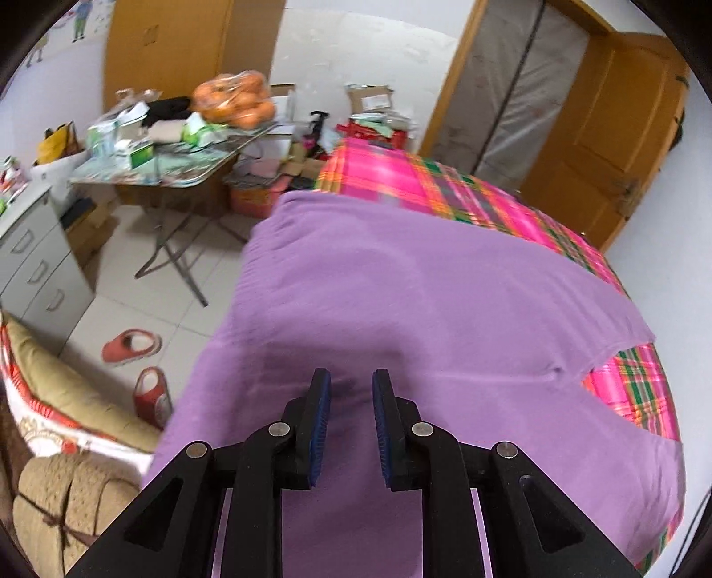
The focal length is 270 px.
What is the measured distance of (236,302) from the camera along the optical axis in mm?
159

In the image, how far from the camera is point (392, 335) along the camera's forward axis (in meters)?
0.17

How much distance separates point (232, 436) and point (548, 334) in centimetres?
26.7

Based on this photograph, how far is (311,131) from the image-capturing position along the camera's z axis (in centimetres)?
131.0

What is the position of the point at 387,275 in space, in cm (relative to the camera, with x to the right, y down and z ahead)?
(2.4, -2.2, 19.6)

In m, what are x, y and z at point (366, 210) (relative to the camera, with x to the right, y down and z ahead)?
(0.012, -0.091, 0.252)

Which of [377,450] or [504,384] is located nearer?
[377,450]

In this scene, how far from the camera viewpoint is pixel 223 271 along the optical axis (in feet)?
3.52

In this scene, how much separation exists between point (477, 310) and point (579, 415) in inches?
5.40

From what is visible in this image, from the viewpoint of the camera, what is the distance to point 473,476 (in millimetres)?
63

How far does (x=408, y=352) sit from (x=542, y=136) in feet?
6.89

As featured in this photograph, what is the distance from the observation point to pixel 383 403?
0.311 feet

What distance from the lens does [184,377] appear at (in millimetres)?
758

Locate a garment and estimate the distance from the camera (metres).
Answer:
(401,303), 0.184 metres

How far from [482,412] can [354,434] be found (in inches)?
3.23

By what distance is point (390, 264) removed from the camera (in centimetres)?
20.5

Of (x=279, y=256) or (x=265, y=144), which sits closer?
(x=279, y=256)

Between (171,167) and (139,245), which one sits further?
(139,245)

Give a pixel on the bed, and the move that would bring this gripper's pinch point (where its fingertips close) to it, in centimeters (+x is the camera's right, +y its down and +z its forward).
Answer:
[467, 187], offset (20.3, -24.6, 29.8)
